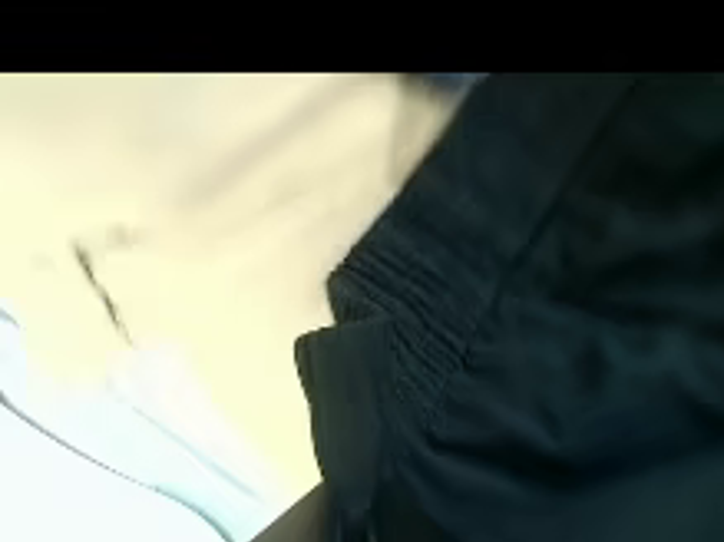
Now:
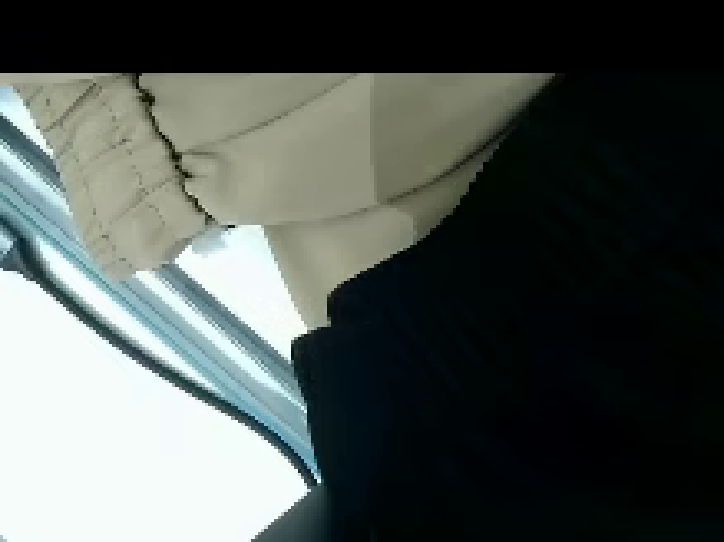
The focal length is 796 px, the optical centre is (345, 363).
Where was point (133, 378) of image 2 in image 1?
[84, 483]
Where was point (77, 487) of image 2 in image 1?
out of view
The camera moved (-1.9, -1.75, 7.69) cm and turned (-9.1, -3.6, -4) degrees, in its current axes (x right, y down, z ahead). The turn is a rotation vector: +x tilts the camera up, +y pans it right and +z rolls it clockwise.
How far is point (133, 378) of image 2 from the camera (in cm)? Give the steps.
Match in image 1: (84, 483)
Lens distortion: small
Without the rotation = (84, 483) rotated by (9.1, 3.6, 4) degrees = (137, 339)
Parallax in y = 339 − 378 = -39 px
Pixels from centre = 339 − 363 = -24 px
Depth = (focal length × move down − pixels from centre × move ahead) / parallax = (796 × (-1.75) − (-24) × 7.69) / (-39) = (-1393 − (-184.56)) / (-39) = -1208.44 / (-39) = 31.0 cm
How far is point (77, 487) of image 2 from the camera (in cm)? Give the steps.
Match in image 1: out of view, so can't triangulate
Depth by eye ≈ 33.1 cm
